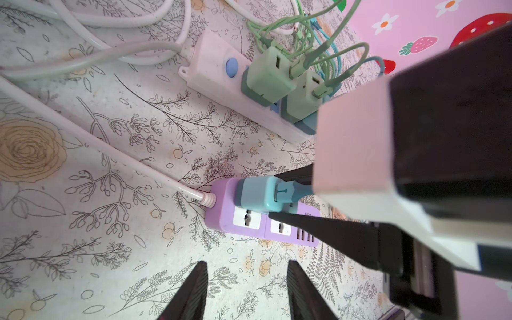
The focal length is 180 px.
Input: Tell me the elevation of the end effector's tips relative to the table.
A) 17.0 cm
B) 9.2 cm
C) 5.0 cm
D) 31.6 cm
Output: B
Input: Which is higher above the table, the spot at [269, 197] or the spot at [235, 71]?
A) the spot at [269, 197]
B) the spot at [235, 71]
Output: A
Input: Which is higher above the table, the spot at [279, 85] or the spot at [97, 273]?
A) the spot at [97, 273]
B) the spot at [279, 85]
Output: B
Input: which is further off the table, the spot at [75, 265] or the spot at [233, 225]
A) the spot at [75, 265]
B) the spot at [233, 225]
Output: B
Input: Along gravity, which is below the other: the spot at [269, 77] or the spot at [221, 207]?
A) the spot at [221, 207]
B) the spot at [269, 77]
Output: A
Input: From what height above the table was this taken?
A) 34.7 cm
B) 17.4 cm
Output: B
